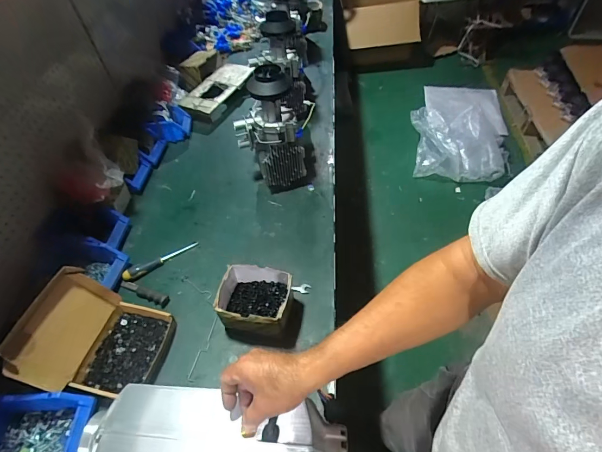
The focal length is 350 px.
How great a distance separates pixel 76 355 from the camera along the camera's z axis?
690 mm

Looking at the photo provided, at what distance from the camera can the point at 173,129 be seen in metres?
1.191

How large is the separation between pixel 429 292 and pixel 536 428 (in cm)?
19.8

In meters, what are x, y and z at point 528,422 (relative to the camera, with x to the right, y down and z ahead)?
(0.144, 0.124, 0.221)

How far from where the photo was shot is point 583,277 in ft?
0.702

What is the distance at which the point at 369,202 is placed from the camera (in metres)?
1.954

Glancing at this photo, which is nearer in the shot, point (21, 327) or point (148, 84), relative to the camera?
point (21, 327)

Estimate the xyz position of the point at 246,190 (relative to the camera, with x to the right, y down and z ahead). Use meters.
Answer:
(-0.166, -0.106, 1.059)

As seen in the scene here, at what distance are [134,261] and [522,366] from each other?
2.975 ft

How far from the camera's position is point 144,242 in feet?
3.135

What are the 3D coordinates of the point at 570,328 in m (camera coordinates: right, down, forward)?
(0.157, 0.060, 0.205)

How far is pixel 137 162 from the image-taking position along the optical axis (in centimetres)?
106.4

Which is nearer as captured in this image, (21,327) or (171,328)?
(21,327)

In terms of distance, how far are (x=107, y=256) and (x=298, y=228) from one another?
1.598 feet

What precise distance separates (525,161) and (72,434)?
2315mm

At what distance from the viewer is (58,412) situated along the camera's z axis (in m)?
0.676

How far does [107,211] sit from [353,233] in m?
1.161

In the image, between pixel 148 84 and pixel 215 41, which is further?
pixel 215 41

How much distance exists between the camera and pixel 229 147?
1136mm

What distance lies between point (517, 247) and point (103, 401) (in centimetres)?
74.2

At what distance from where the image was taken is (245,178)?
1110mm

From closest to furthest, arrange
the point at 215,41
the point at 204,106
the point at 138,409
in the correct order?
the point at 138,409
the point at 204,106
the point at 215,41

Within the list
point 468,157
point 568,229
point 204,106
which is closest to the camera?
point 568,229
